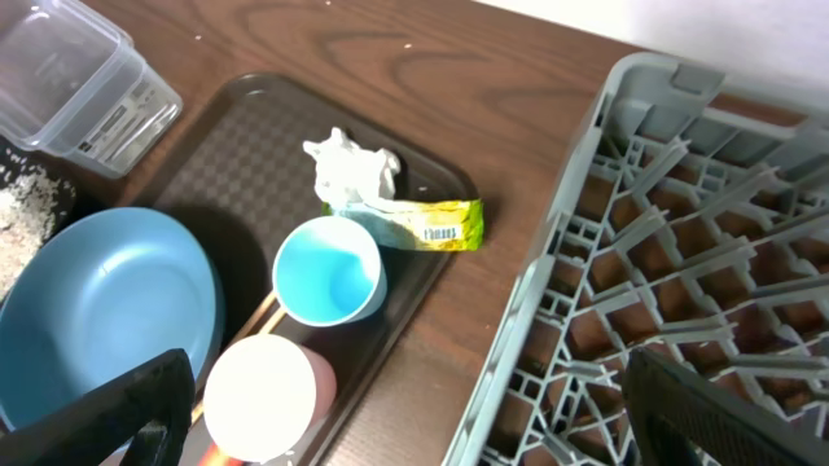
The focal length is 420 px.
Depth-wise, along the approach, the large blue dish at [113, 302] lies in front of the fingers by 25.9 centimetres.
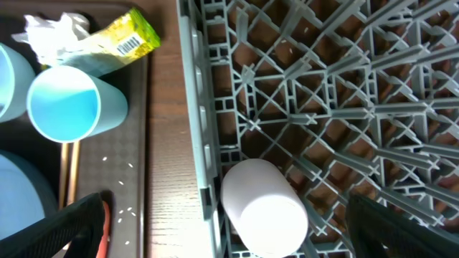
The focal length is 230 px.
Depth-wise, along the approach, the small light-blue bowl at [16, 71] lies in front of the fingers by 21.2 centimetres.
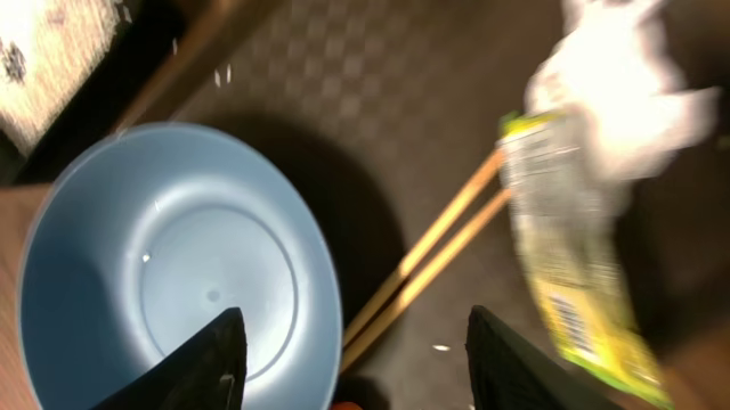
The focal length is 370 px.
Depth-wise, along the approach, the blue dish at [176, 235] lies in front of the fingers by 14.4 centimetres.
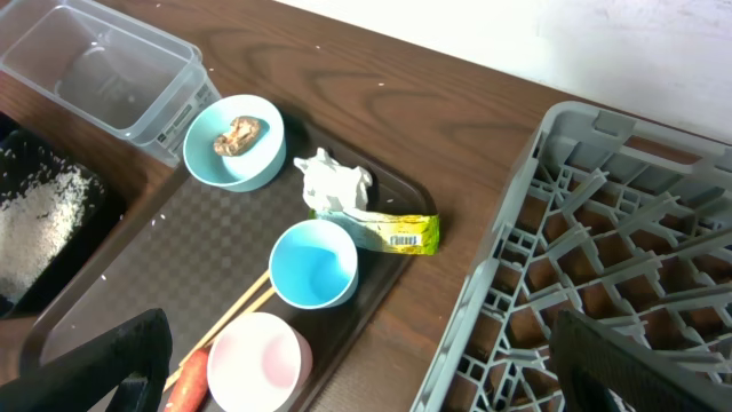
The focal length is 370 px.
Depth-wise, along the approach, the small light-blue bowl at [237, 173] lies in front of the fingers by 36.3 centimetres.
